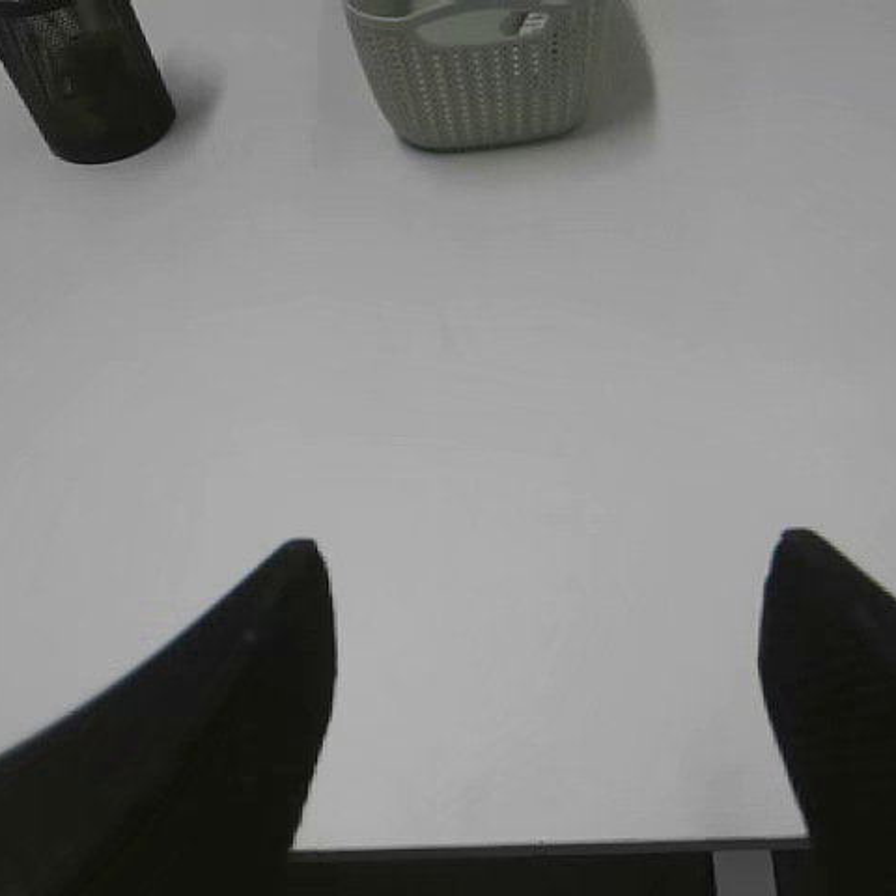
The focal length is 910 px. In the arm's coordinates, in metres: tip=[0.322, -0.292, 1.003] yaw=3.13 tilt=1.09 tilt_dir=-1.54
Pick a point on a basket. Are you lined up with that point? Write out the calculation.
Basket: at (484, 86)
Where the gripper would land if lowered vertically: below the picture
Error right in the picture ≈ -0.043 m
Error up in the picture ≈ 0.392 m
Picture right, in the arm's axes = (cos(yaw), sin(yaw)) = (cos(3.13), sin(3.13)) = (-1.000, 0.012)
Picture up, in the arm's axes = (-sin(yaw), cos(yaw)) = (-0.012, -1.000)
Move = error right × picture right + error up × picture up = -0.043 × (-1.000, 0.012) + 0.392 × (-0.012, -1.000) = (0.038, -0.393) m
Goal = tip + move = (0.322, -0.292) + (0.038, -0.393) = (0.360, -0.685) m
Length of the move = √(0.038² + (-0.393)²) = 0.395 m
Lined up (within 0.02 m)? 0.395 ≥ 0.02, so no
